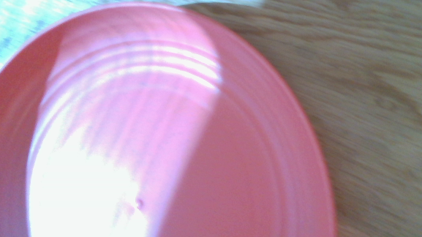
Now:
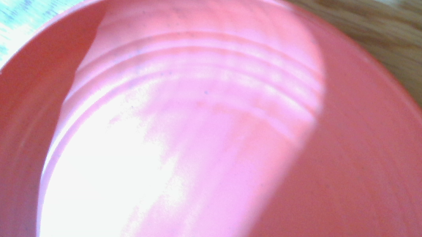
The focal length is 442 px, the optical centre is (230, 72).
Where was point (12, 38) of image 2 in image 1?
out of view
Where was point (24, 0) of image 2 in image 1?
[4, 39]
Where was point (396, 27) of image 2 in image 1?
[262, 21]
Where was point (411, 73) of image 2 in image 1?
[275, 49]
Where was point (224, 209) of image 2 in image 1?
[162, 163]
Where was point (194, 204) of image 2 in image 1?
[141, 164]
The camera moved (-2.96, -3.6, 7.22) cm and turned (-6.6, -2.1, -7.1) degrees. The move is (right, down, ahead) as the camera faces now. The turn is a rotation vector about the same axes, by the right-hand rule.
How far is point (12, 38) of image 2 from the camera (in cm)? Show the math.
Same point in image 1: out of view, so can't triangulate
Depth ≈ 21.4 cm
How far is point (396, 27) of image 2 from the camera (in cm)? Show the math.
Same point in image 1: (262, 21)
Lens distortion: small
Corrected for the turn = (262, 21) rotated by (6.6, 2.1, 7.1) degrees = (289, -26)
Parallax in x = 289 − 396 = -107 px
Pixels from centre = 289 − 230 = 59 px
Depth = (focal length × move right − pixels from centre × move ahead) ÷ parallax = (442 × (-2.96) − 59 × 7.22) ÷ (-107) = (-1308.32 − 425.98) ÷ (-107) = -1734.3 ÷ (-107) = 16.2 cm
